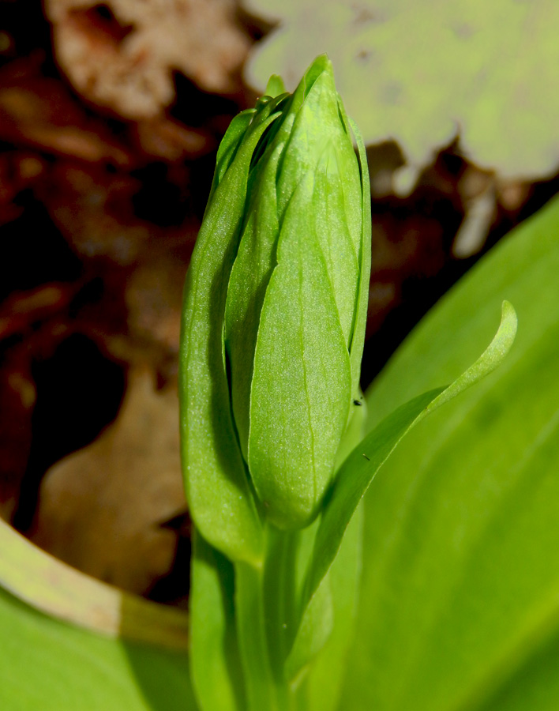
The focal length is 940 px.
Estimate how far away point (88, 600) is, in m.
0.09
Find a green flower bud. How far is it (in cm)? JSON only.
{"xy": [276, 308], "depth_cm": 6.4}
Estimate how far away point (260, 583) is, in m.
0.08
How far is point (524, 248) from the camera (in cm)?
10.0
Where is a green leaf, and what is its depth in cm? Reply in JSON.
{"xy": [384, 446], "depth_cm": 6.8}
